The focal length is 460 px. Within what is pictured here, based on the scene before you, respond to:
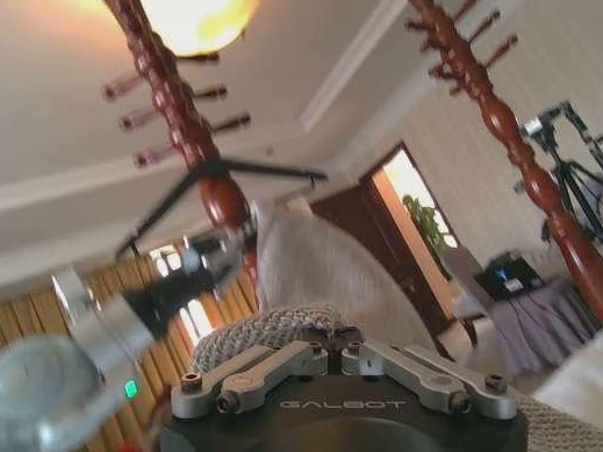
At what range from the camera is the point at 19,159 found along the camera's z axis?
289.9 centimetres

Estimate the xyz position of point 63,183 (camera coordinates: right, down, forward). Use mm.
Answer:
(-1717, -310, 3287)

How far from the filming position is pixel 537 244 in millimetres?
3921

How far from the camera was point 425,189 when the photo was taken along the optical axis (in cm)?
486.1

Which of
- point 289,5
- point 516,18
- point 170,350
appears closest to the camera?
point 289,5

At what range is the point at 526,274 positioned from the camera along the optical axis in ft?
8.814

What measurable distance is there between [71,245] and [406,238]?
11.797ft

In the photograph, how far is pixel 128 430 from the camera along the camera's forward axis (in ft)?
13.190

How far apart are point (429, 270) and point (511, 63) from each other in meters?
2.565

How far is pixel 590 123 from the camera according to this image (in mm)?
3289

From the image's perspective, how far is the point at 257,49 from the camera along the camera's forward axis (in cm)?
306.0

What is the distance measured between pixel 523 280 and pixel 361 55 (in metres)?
2.058

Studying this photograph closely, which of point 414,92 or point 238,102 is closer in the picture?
point 238,102

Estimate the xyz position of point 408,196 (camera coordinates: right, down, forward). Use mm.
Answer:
(1205, -327, 5134)

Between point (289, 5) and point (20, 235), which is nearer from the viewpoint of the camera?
point (289, 5)

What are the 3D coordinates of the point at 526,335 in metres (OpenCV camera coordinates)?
(1.325, 0.643, 2.647)

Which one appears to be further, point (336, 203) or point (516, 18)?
point (336, 203)

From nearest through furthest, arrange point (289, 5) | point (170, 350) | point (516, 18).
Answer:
point (289, 5) < point (516, 18) < point (170, 350)

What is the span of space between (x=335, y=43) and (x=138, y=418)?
11.918 feet

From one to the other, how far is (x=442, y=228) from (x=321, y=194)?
57.23 inches

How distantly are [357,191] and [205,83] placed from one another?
281.8cm

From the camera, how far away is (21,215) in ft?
10.801

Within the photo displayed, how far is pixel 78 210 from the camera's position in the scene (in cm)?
369.1
